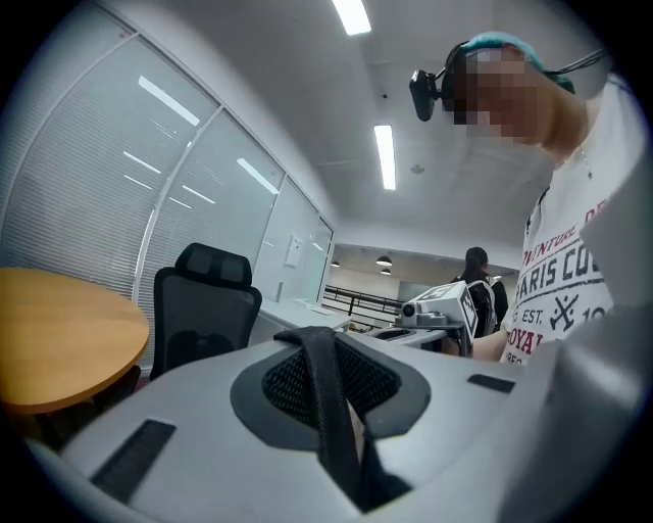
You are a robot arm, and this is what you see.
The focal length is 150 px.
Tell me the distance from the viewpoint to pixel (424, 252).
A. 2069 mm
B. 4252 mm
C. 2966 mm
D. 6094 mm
C. 2966 mm
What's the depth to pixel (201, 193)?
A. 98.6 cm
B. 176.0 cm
A. 98.6 cm
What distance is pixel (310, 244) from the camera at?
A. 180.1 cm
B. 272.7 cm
B. 272.7 cm
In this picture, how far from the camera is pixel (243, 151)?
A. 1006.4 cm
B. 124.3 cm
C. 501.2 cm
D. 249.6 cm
B. 124.3 cm
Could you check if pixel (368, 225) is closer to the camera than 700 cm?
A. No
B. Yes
B. Yes
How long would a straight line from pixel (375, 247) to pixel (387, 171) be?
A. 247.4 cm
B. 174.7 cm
B. 174.7 cm
